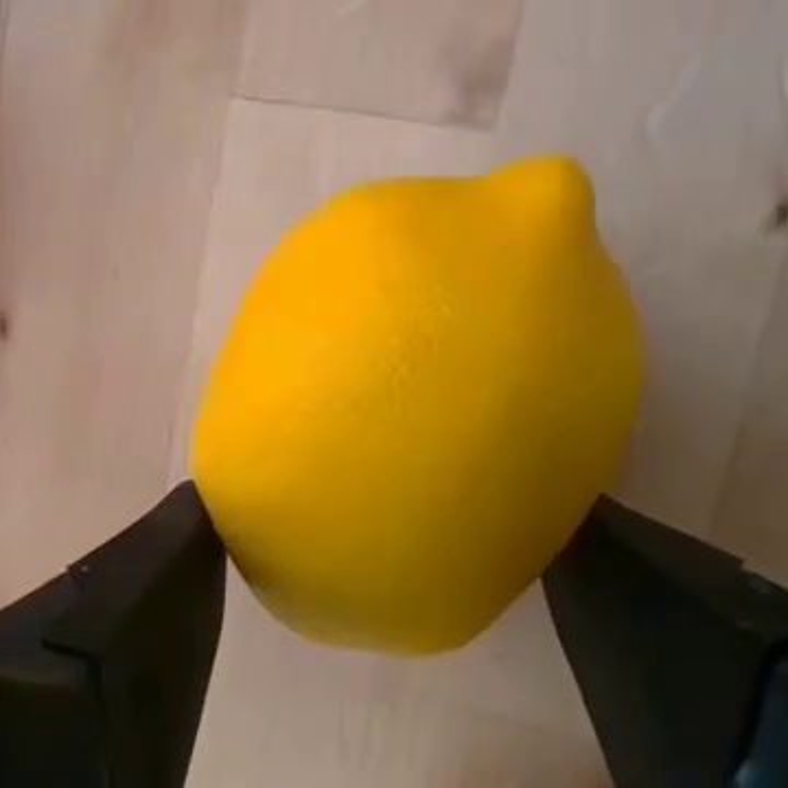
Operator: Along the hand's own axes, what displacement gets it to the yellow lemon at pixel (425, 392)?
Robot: 0.1 centimeters to the right, 3.1 centimeters up and 2.7 centimeters back.
